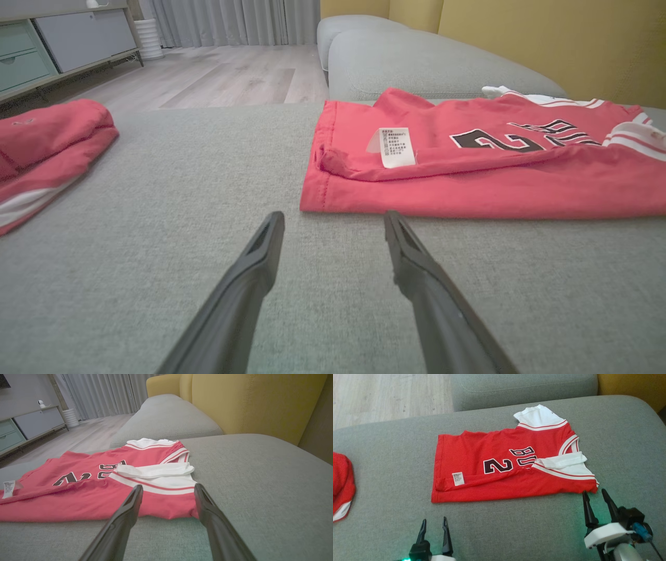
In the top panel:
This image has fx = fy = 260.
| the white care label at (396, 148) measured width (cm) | 2.5 |
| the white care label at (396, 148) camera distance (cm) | 20.1 |
